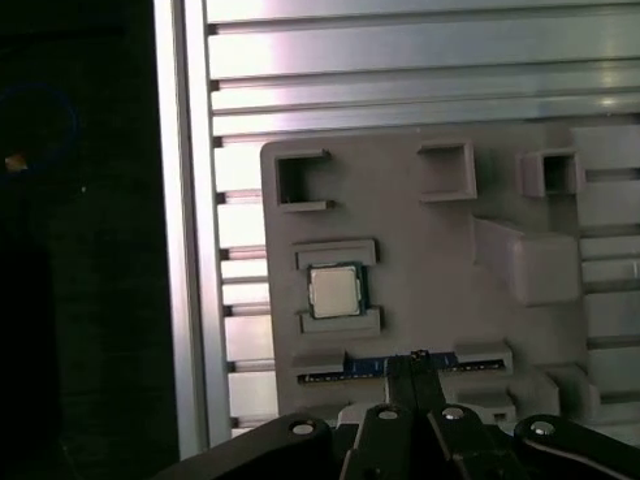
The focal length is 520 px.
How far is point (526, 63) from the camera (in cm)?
36.8
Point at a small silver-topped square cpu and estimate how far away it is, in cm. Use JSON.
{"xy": [334, 289], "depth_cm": 34.5}
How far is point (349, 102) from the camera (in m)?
0.37
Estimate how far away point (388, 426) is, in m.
0.10
